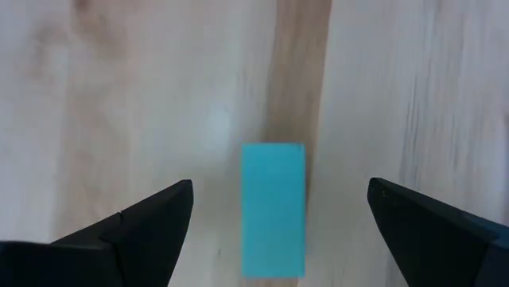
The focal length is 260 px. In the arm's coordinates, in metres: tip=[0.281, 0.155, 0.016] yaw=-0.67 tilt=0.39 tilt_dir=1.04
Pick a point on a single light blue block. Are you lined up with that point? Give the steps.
Single light blue block: pixel (273, 209)
Where the gripper would land: (280, 188)
Error right in the picture ≈ -0.003 m
Error up in the picture ≈ -0.009 m
Picture right, in the arm's axes = (cos(yaw), sin(yaw)) = (cos(-0.67), sin(-0.67)) = (0.784, -0.621)
Picture up, in the arm's axes = (-sin(yaw), cos(yaw)) = (0.621, 0.784)
Move = error right × picture right + error up × picture up = -0.003 × (0.784, -0.621) + (-0.009) × (0.621, 0.784) = (-0.008, -0.005) m
Target = tip + move = (0.281, 0.155) + (-0.008, -0.005) = (0.273, 0.150) m
Distance to move = √((-0.008)² + (-0.005)²) = 0.009 m
Lined up (within 0.02 m)? 0.009 < 0.02, so yes
